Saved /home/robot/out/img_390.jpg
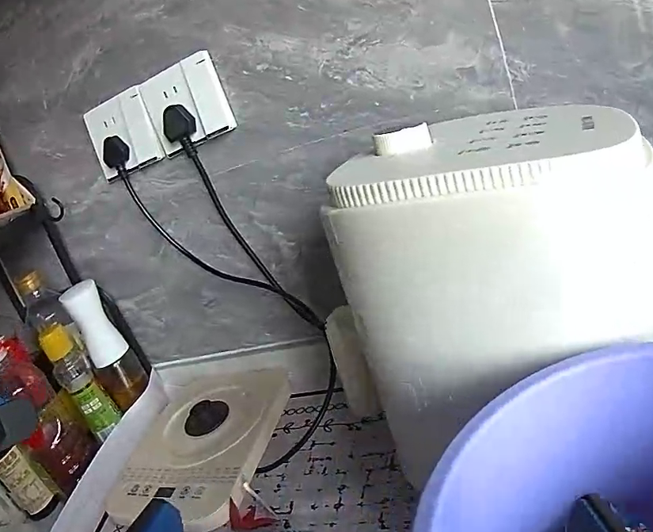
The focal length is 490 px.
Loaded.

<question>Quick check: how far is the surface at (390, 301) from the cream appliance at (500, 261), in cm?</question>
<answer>About 6.9 cm</answer>
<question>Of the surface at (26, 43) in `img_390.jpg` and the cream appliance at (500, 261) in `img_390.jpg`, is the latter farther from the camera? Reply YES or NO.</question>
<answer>NO</answer>
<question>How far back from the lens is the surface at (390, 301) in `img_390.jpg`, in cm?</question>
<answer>About 26.5 cm</answer>
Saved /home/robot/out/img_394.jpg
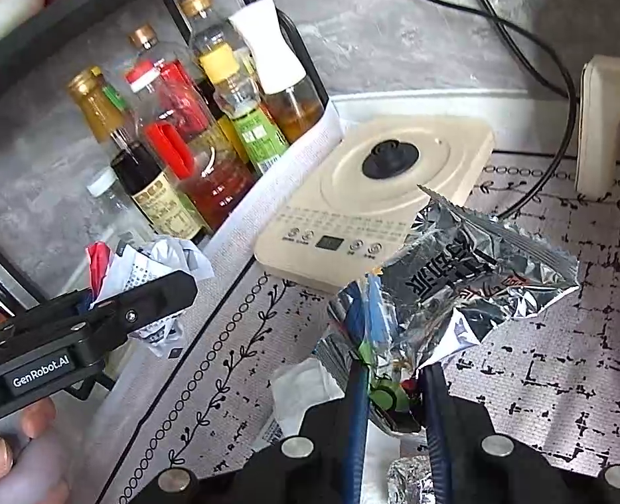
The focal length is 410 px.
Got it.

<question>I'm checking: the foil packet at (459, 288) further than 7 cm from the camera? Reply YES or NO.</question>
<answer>YES</answer>
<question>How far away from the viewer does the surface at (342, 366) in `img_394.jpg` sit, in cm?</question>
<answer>About 12.9 cm</answer>
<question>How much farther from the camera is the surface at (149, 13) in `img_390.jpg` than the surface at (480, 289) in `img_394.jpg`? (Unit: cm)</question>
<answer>32.6 cm</answer>
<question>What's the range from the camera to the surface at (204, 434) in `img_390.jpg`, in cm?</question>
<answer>About 49.1 cm</answer>
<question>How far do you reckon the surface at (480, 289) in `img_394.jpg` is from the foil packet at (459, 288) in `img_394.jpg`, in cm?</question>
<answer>About 0.7 cm</answer>
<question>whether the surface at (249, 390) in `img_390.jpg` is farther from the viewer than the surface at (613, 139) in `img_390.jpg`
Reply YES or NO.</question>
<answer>YES</answer>
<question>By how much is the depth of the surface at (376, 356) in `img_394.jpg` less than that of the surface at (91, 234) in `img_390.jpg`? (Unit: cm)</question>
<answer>45.8 cm</answer>
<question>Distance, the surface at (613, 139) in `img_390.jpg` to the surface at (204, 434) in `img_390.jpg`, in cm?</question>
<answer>About 46.4 cm</answer>
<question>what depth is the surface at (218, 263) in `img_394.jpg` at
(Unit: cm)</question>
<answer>About 41.3 cm</answer>
